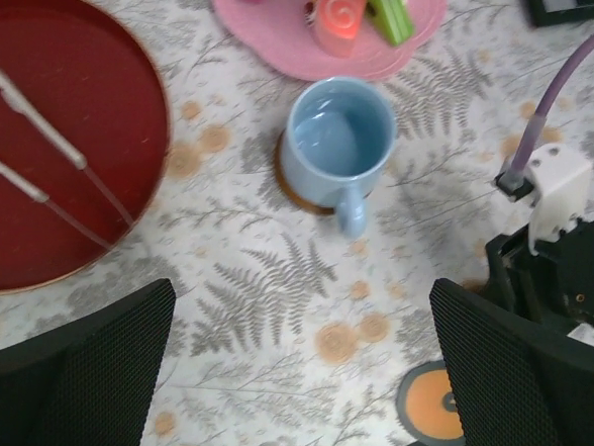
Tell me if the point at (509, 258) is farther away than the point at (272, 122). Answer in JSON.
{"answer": false}
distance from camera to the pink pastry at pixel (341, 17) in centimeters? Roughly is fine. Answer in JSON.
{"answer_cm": 44}
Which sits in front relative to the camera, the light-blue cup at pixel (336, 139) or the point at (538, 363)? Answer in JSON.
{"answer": "point at (538, 363)"}
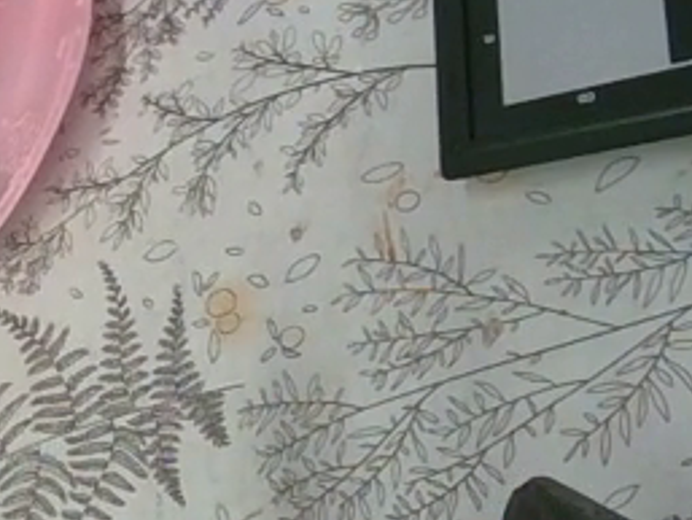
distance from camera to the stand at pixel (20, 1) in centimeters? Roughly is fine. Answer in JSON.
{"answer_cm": 38}
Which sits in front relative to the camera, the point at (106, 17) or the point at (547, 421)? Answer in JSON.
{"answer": "point at (547, 421)"}
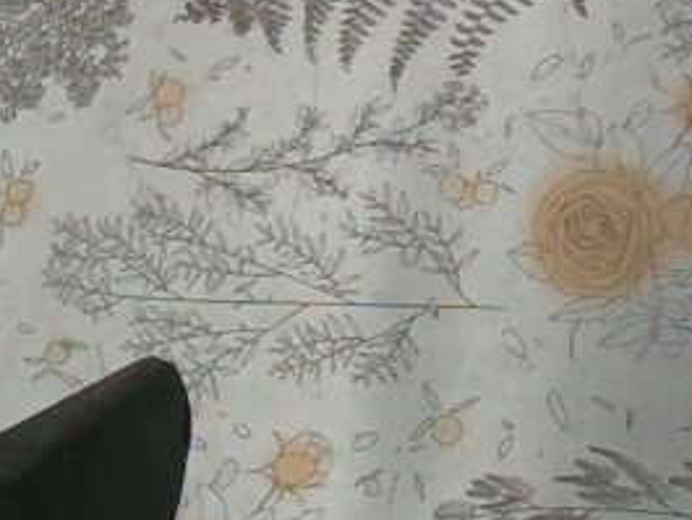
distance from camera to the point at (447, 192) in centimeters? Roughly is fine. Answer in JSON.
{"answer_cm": 36}
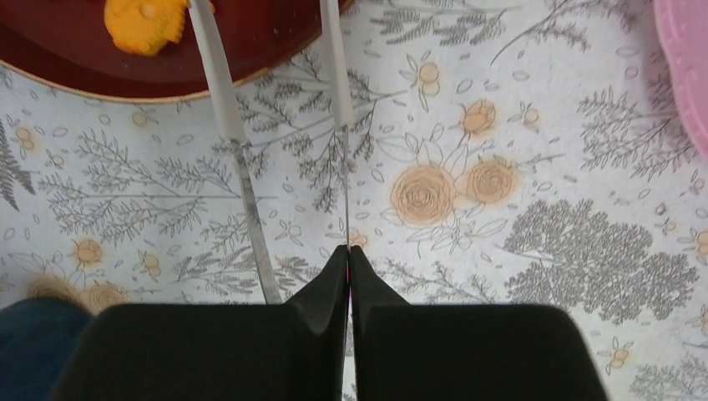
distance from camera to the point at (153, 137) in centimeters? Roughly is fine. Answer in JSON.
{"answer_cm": 22}
